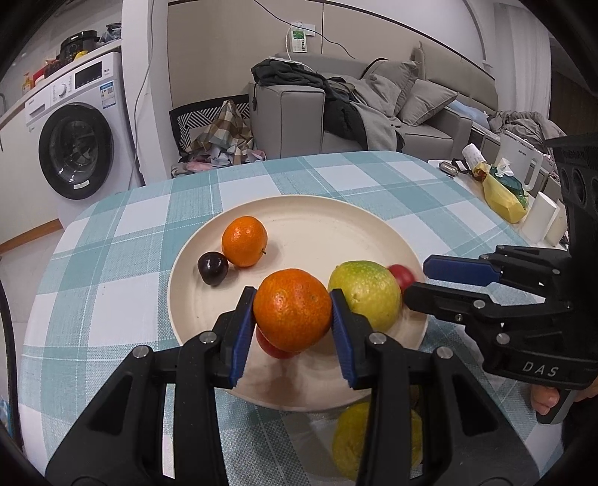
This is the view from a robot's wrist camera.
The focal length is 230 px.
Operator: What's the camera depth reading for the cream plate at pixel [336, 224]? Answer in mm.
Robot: 232 mm from the camera.
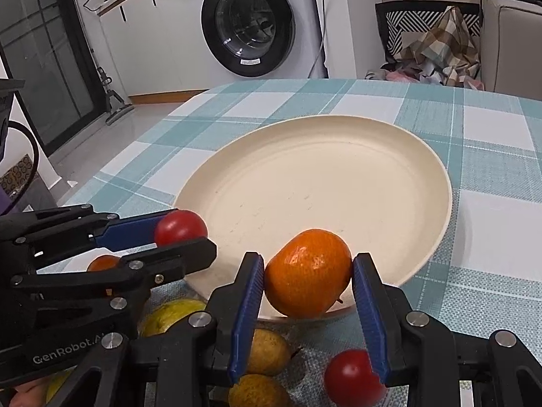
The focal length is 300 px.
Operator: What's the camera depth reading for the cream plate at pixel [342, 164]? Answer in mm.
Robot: 250 mm from the camera.
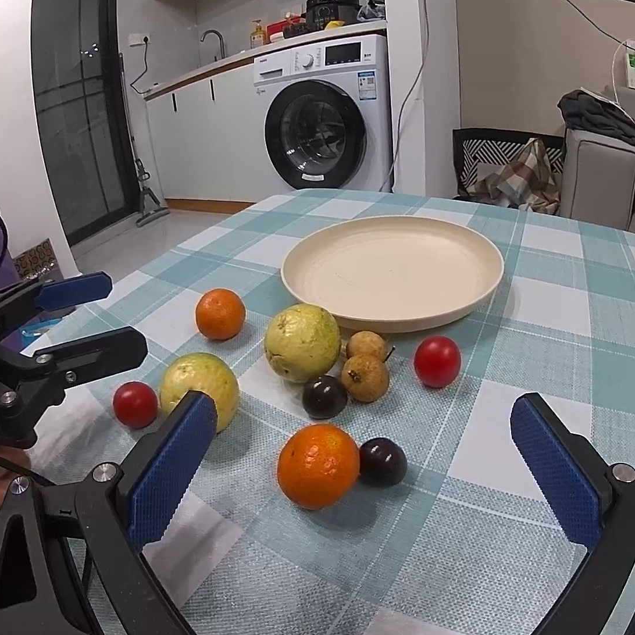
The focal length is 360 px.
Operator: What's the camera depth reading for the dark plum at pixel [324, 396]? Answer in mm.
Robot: 194 mm from the camera.
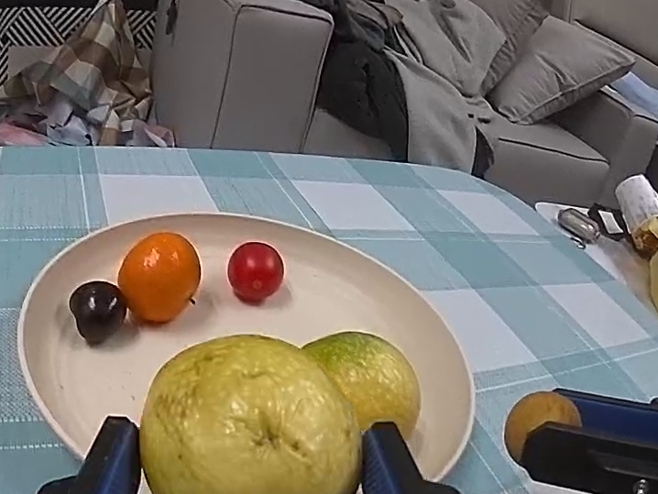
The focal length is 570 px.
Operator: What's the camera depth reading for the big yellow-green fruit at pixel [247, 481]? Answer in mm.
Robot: 101 mm from the camera.
